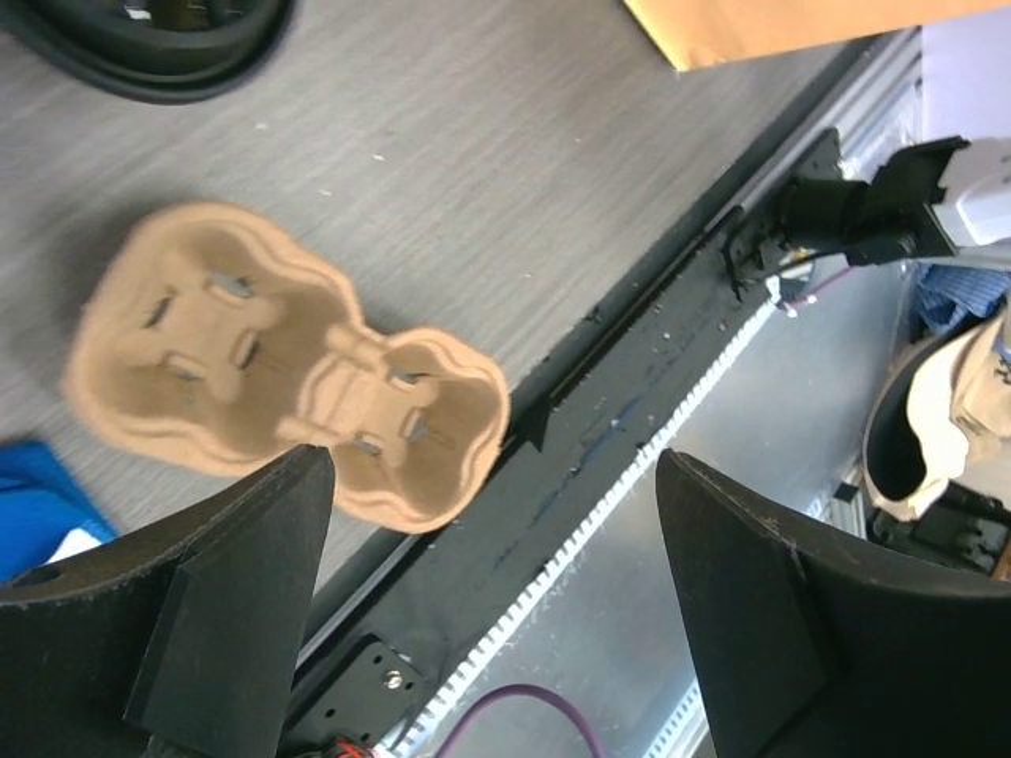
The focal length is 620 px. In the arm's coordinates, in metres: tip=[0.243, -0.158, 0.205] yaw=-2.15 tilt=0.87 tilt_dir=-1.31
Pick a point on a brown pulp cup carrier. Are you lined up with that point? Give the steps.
Brown pulp cup carrier: at (226, 351)
Going straight down, the gripper lands at: (243, 333)
Offset right in the image ≈ -0.008 m
Offset up in the image ≈ -0.009 m
Image right, in the arm's axes = (cos(yaw), sin(yaw)) = (cos(-2.15), sin(-2.15)) = (-0.547, -0.837)
Image up, in the arm's axes = (-sin(yaw), cos(yaw)) = (0.837, -0.547)
Move = offset right · image right + offset up · image up = -0.008 · (-0.547, -0.837) + (-0.009) · (0.837, -0.547) = (-0.003, 0.012) m
New position = tip + move = (0.243, -0.158) + (-0.003, 0.012) = (0.240, -0.146) m
Distance to move = √((-0.003)² + 0.012²) = 0.012 m
Lined up (within 0.02 m)? 0.012 < 0.02, so yes
